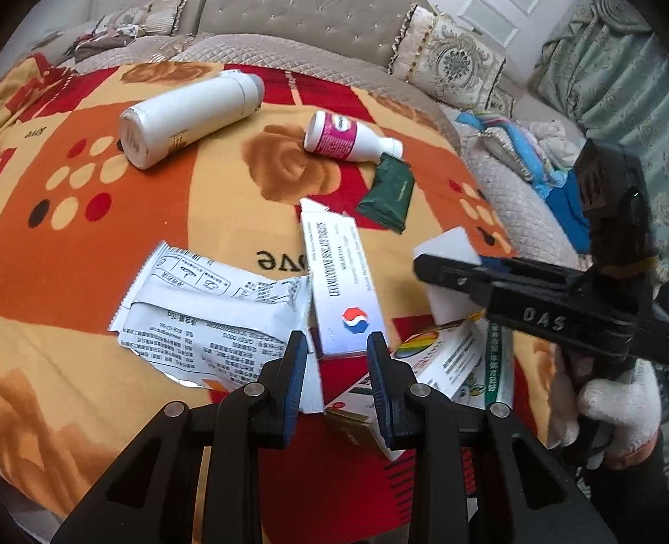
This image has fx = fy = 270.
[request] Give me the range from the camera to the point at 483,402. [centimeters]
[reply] Approximately 12.8 cm.
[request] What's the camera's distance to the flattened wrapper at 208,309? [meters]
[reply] Approximately 0.130 m.
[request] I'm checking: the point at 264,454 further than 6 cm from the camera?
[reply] Yes.
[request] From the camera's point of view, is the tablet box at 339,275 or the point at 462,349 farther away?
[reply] The tablet box at 339,275.
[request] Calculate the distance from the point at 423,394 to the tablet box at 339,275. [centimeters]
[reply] Approximately 11.6 cm.
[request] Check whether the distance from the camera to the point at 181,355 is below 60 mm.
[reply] No.
